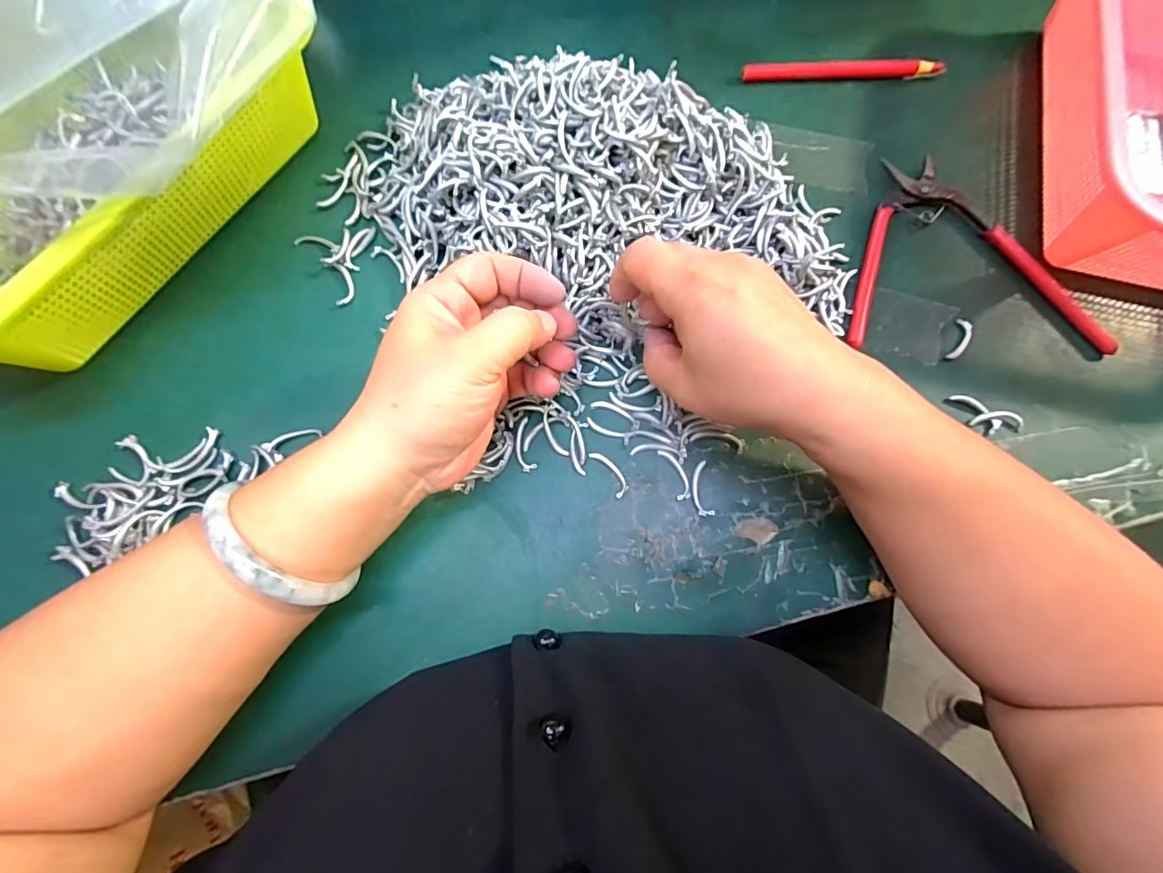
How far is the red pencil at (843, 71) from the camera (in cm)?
34.9
